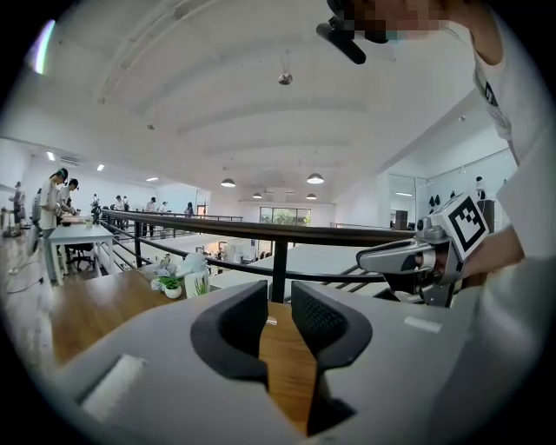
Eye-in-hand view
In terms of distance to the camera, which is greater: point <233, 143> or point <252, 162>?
point <252, 162>

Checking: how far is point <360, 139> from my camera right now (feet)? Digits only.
9.4

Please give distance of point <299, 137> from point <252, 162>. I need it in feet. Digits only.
6.2

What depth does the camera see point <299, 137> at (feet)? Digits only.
10.6

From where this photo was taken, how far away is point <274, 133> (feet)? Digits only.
10.3

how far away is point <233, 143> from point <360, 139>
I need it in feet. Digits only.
11.8

